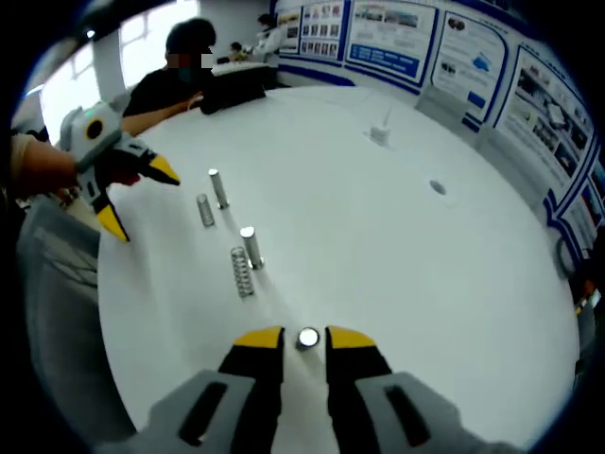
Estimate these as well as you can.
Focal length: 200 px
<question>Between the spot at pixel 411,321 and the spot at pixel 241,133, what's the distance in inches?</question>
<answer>17.7</answer>
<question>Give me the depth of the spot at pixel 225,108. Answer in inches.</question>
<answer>19.4</answer>
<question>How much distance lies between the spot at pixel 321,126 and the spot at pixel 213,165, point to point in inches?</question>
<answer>10.5</answer>
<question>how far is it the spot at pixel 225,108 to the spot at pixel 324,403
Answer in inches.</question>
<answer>27.8</answer>
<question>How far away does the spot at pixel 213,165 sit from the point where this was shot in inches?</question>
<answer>12.1</answer>
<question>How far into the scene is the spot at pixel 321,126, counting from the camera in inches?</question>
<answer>16.6</answer>
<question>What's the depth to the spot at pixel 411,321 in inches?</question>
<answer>7.0</answer>
